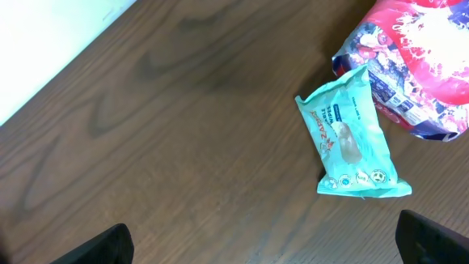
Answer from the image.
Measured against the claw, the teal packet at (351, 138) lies right.
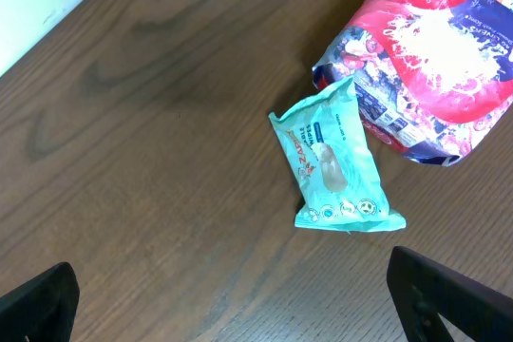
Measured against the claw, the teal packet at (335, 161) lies right.
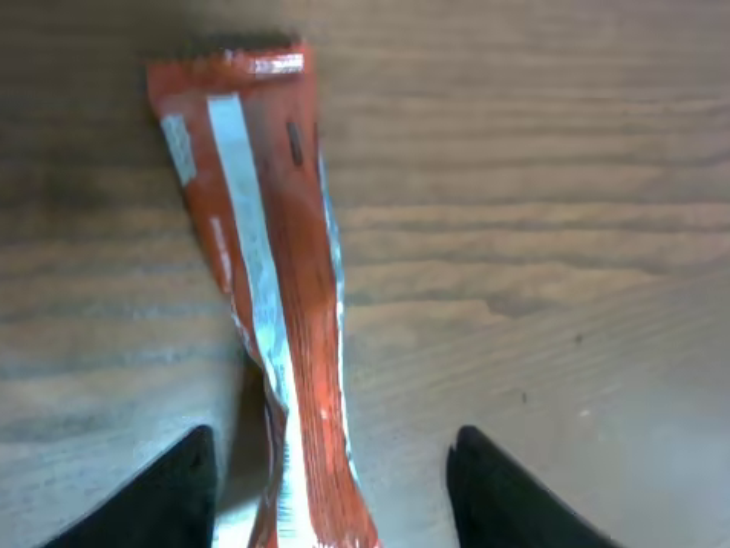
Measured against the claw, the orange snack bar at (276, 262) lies left.
